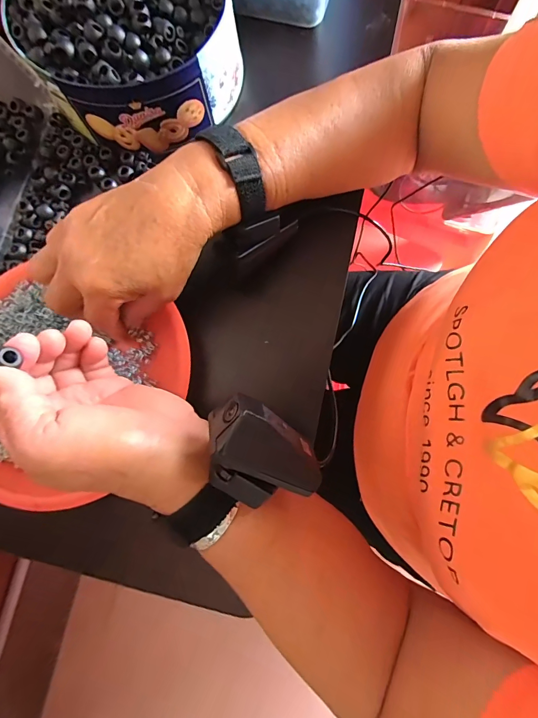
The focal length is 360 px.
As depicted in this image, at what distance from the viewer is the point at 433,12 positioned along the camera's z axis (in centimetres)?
52.7

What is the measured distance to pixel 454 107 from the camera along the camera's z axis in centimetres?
22.8

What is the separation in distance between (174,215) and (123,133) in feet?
0.519

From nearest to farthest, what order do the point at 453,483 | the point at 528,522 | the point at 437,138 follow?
1. the point at 528,522
2. the point at 453,483
3. the point at 437,138

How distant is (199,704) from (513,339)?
5.408ft

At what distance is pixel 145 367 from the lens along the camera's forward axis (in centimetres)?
31.0

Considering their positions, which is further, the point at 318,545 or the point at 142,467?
the point at 318,545

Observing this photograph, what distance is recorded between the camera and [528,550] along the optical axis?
17.0 cm

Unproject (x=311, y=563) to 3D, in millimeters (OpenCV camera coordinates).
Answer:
(26, 120, 219)

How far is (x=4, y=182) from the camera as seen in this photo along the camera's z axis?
0.338 metres

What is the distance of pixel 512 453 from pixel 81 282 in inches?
10.58

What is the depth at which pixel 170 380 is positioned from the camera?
29.5cm

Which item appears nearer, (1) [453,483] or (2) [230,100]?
(1) [453,483]

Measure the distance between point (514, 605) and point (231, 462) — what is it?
14.7 centimetres

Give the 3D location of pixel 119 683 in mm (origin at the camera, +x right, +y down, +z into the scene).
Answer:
(-452, 986, 1196)

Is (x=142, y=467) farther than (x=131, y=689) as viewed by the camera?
No

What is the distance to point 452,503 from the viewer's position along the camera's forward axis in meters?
0.213

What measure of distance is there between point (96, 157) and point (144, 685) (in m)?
1.528

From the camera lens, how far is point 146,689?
122.9 cm

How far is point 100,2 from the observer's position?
0.912 feet

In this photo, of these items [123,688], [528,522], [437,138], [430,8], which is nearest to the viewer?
[528,522]

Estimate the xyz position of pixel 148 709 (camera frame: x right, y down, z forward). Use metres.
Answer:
(-0.361, 1.062, 1.191)

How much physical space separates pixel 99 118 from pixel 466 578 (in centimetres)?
42.4
